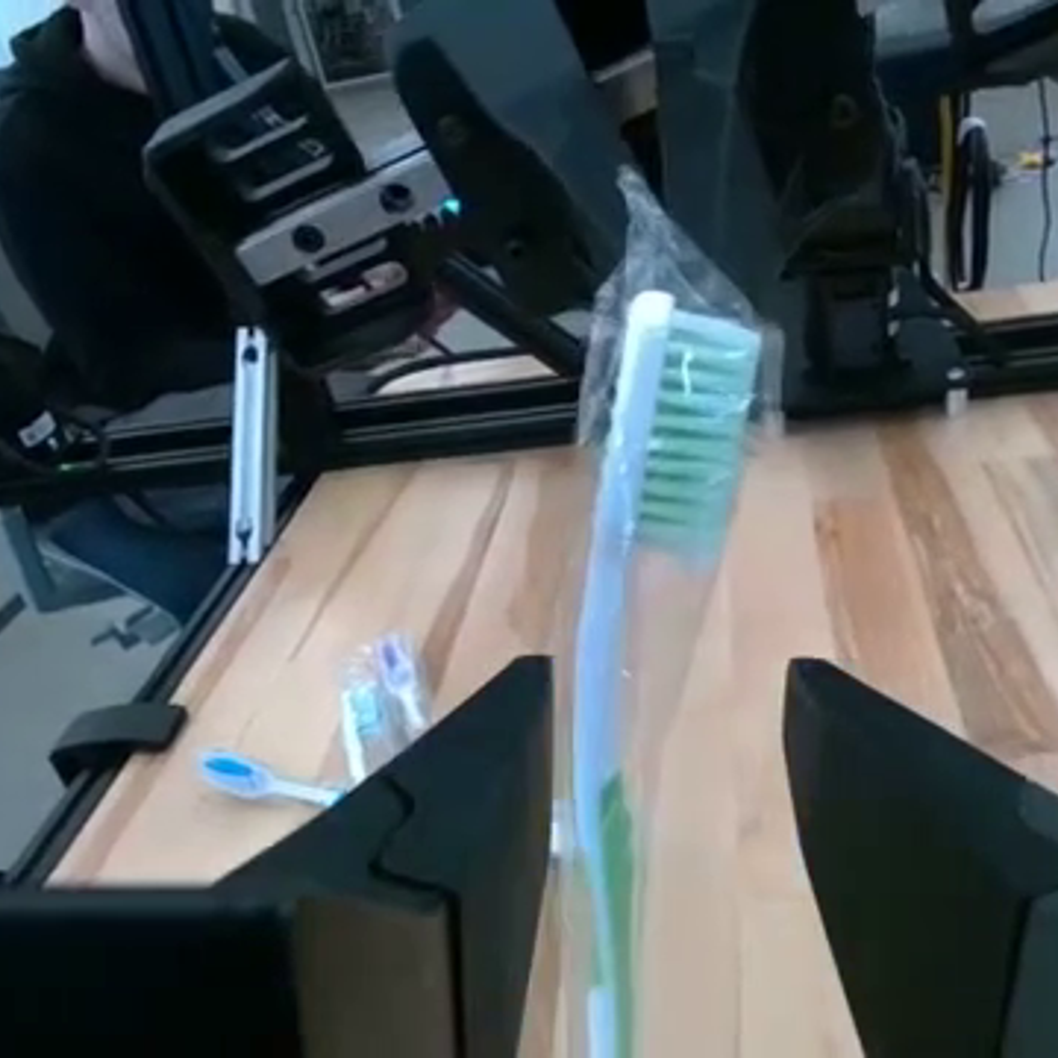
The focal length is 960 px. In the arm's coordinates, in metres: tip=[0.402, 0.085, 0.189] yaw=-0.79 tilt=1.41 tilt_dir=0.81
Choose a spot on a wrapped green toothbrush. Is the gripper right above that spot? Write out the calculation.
Wrapped green toothbrush: at (633, 530)
Spot straight below the gripper: below the picture
Error right in the picture ≈ -0.001 m
Error up in the picture ≈ 0.016 m
Picture right, in the arm's axes = (cos(yaw), sin(yaw)) = (cos(-0.79), sin(-0.79)) = (0.704, -0.710)
Picture up, in the arm's axes = (-sin(yaw), cos(yaw)) = (0.710, 0.704)
Move = error right × picture right + error up × picture up = -0.001 × (0.704, -0.710) + 0.016 × (0.710, 0.704) = (0.011, 0.012) m
Goal = tip + move = (0.402, 0.085) + (0.011, 0.012) = (0.413, 0.097) m
Distance to move = √(0.011² + 0.012²) = 0.016 m
Lined up (within 0.02 m)? 0.016 < 0.02, so yes
